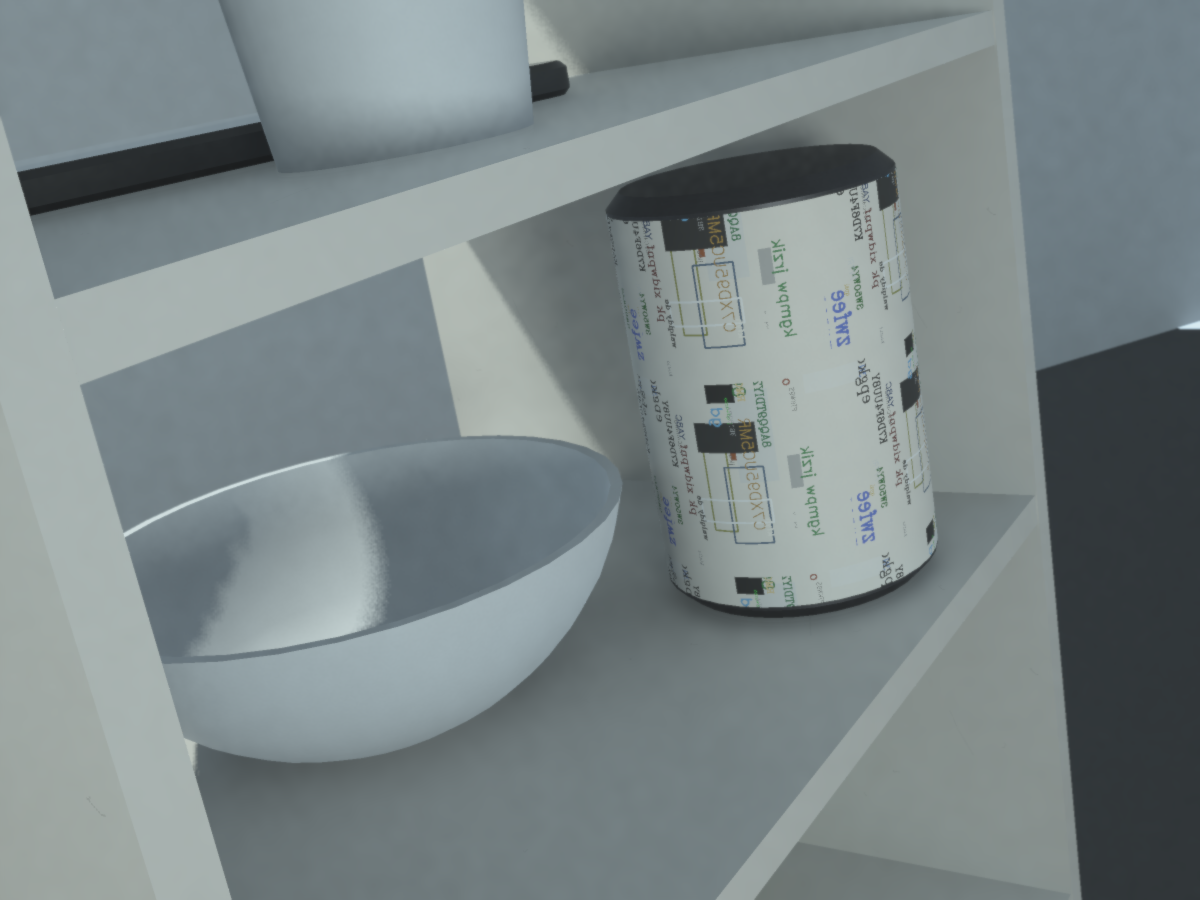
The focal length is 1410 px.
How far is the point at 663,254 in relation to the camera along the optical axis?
33.7 centimetres

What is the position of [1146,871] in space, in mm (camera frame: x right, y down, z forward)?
(779, 600, 2005)

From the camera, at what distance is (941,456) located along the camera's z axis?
421 mm

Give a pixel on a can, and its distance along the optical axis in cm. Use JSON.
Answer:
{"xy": [778, 377], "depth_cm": 33.6}

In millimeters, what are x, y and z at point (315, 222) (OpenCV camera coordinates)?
(-34, -27, 168)

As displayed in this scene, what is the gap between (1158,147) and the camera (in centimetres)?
437.5

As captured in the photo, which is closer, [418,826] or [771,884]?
[418,826]

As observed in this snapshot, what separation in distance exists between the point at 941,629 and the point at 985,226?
11.7 cm

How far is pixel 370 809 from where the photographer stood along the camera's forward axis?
30.5cm

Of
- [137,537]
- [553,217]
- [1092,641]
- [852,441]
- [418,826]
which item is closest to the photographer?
[418,826]

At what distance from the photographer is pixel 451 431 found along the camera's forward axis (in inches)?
146.40

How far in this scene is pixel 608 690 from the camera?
0.339 m

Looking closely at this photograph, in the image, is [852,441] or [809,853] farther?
[809,853]

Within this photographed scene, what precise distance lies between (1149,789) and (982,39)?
2077 millimetres

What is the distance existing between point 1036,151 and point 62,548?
438.6 cm

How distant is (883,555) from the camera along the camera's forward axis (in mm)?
354

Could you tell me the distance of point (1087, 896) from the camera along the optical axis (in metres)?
1.976

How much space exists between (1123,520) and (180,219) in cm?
323.7
